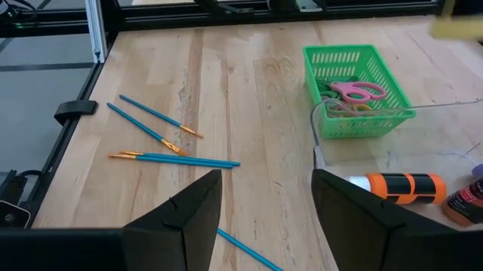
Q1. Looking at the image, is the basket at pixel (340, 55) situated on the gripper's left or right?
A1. right

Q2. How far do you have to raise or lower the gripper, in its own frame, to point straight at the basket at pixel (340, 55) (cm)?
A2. up by 4.1cm

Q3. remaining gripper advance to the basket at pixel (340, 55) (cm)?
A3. 31.4cm

